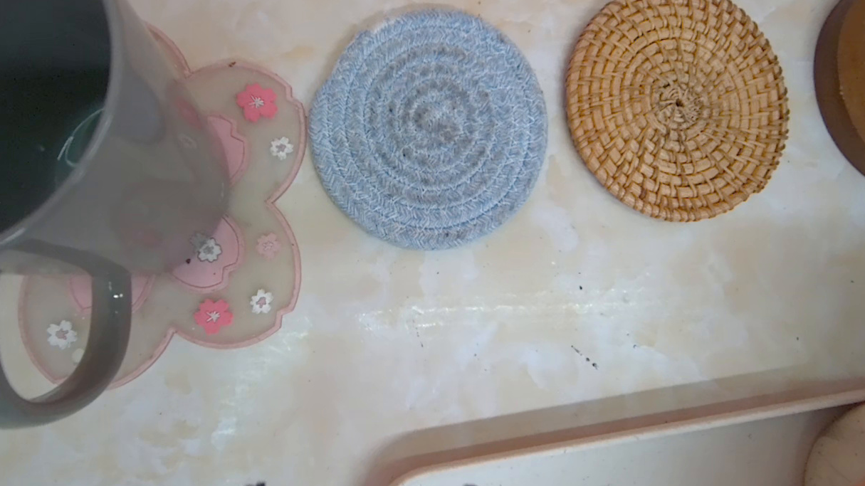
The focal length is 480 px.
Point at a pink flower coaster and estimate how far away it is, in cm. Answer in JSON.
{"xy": [222, 299], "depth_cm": 20.9}
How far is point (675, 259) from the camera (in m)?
0.221
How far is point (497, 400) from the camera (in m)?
0.211
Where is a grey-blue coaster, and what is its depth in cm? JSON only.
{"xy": [426, 112], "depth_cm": 21.7}
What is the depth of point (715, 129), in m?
0.223
